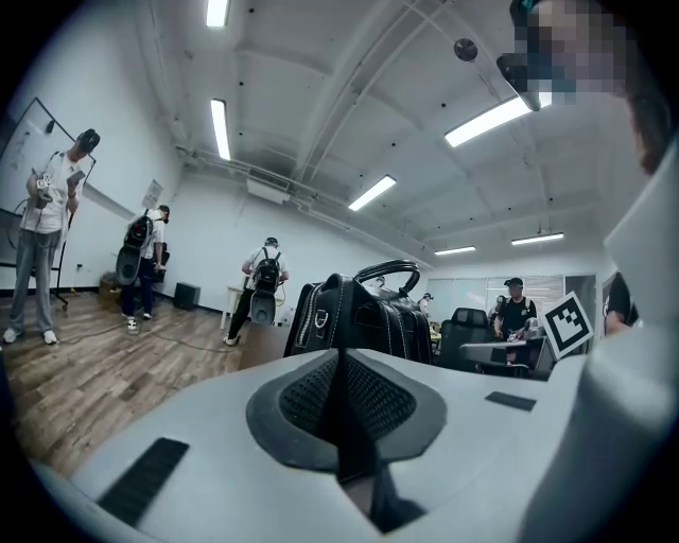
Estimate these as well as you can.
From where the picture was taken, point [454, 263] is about 4.9 m away.
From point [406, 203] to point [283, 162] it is 3.1 m.
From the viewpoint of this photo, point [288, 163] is 3.0 m away.
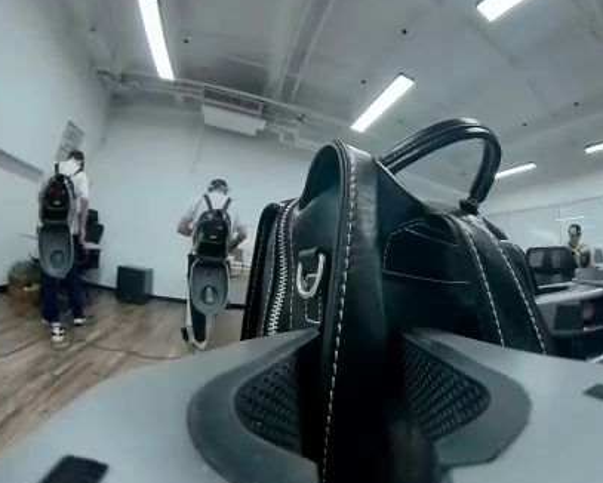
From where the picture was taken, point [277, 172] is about 3.9 m away.
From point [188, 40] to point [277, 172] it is 2.5 m.
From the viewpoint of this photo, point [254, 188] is 3.9 m away.
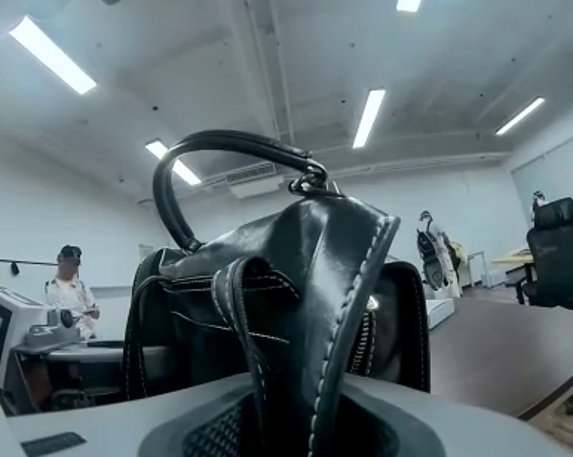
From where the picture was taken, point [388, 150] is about 4.2 m away.
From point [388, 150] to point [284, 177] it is 2.2 m.
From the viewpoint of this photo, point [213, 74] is 2.4 m away.
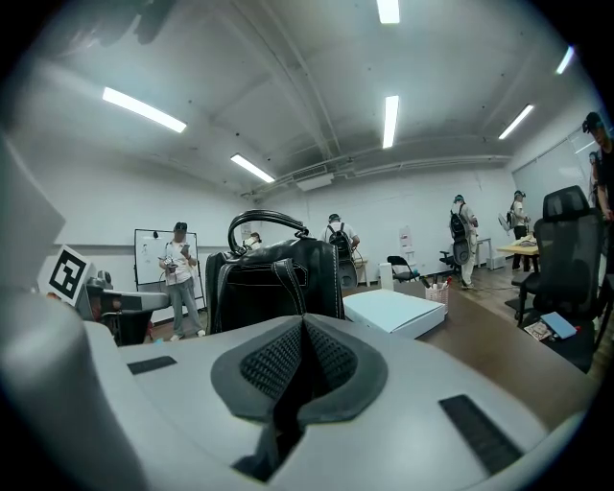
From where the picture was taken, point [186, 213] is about 2.7 m away.
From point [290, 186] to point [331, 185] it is 1.4 m.
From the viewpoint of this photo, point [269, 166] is 3.5 m away.
